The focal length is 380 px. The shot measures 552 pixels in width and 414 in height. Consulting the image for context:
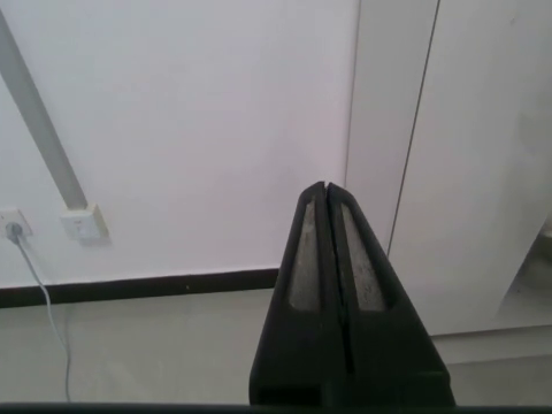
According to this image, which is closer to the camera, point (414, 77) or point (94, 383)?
point (414, 77)

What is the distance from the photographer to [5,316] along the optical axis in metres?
0.72

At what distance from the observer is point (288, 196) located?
617 millimetres

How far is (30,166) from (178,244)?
0.817 ft

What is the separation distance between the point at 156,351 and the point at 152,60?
18.75 inches

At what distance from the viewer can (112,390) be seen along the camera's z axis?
62.0 centimetres

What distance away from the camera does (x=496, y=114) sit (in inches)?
12.82

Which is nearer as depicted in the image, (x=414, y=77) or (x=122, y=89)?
(x=414, y=77)

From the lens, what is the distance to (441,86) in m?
0.30

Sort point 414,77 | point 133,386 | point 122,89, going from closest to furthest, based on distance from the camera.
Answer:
1. point 414,77
2. point 122,89
3. point 133,386

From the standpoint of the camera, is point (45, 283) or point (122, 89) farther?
point (45, 283)

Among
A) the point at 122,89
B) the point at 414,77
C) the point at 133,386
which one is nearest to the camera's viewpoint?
the point at 414,77

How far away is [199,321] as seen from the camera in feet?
2.28

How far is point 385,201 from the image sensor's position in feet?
1.31

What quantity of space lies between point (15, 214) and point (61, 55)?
0.919 ft

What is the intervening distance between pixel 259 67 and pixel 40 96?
11.44 inches

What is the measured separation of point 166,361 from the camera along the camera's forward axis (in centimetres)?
64.7

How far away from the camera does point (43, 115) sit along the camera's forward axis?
51.2cm

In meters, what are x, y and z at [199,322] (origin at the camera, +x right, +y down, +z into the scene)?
(-0.141, 0.213, 0.694)

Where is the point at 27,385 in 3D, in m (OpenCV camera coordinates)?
(-0.414, 0.298, 0.633)

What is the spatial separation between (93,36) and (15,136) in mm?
191

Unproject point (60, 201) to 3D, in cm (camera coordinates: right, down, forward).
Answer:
(-33.7, -0.8, 59.9)

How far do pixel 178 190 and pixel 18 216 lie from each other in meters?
0.26
